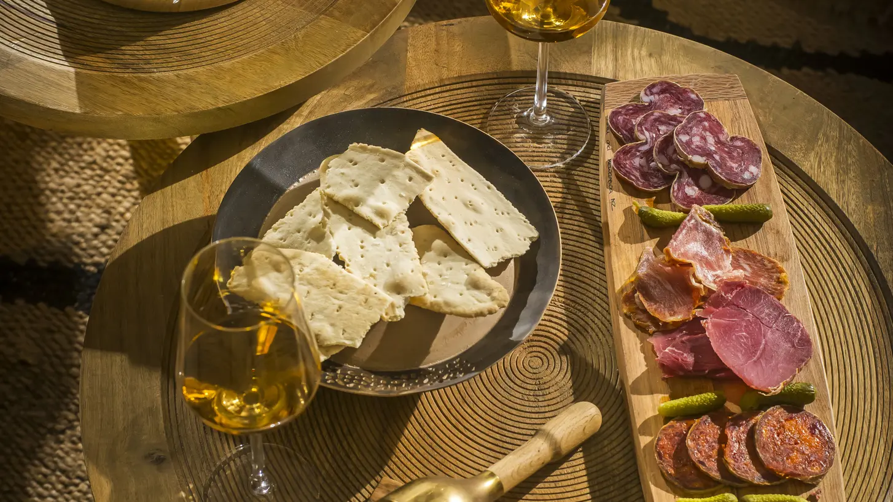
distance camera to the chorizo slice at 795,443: 81.9 cm
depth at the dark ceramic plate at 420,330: 85.7 cm
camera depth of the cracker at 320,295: 82.6 cm
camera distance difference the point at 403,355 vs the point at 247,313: 13.3 cm
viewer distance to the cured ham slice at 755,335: 84.5 cm
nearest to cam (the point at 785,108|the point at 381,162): the point at 381,162
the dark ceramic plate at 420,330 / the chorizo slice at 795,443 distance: 26.1 cm
